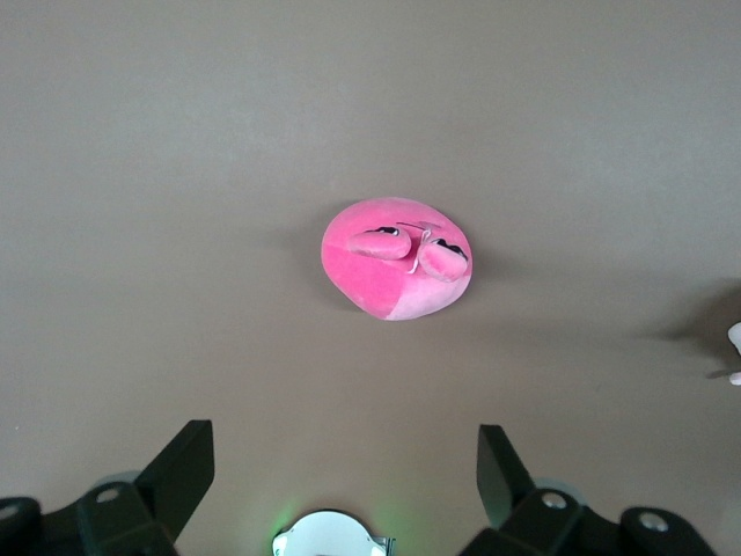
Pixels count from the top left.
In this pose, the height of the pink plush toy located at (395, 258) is 18.6 cm.
